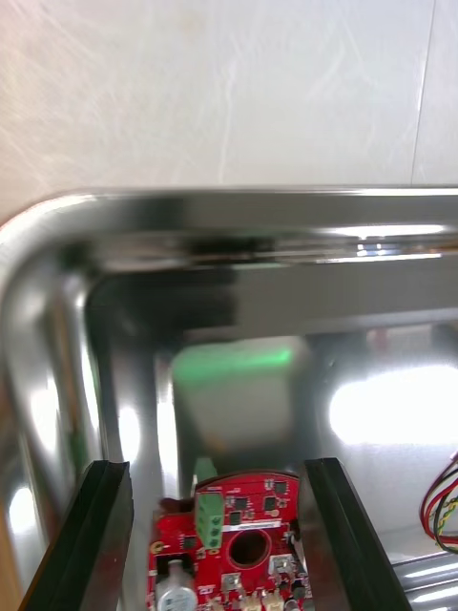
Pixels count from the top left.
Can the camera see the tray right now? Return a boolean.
True
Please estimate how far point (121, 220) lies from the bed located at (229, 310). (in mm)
This photo doesn't show any bed.
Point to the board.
(239, 550)
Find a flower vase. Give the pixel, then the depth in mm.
This image doesn't seem to have a flower vase in it.
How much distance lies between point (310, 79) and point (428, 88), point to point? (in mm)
46 millimetres
